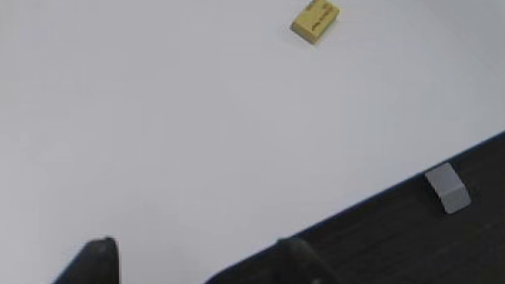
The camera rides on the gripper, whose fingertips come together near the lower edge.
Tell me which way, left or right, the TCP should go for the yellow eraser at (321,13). right
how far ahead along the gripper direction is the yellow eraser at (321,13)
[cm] 34.7
